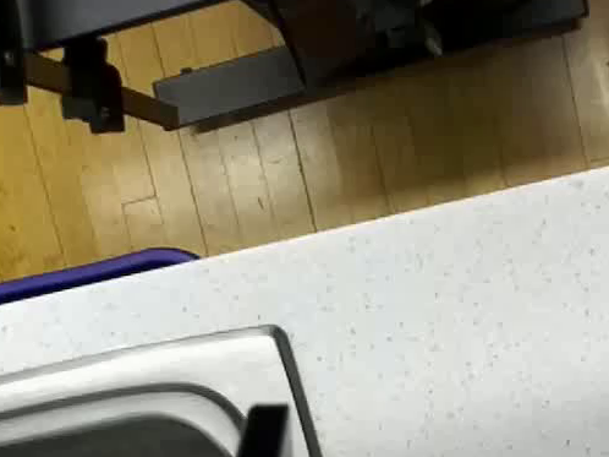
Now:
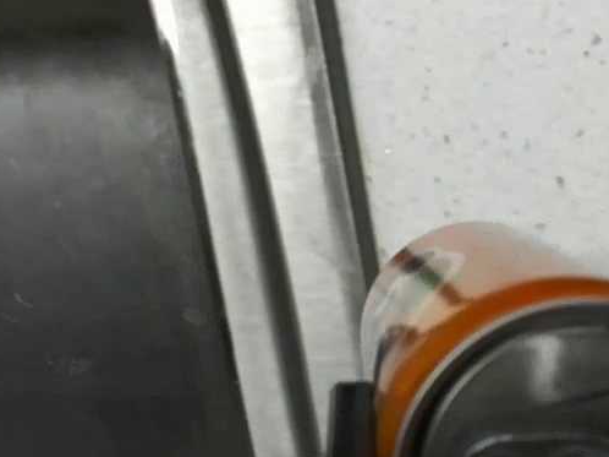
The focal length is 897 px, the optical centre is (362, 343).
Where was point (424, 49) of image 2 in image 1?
out of view
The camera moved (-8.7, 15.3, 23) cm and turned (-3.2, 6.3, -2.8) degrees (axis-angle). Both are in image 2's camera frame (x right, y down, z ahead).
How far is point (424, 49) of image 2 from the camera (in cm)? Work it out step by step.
Same point in image 1: out of view, so can't triangulate
Depth ≈ 28.4 cm
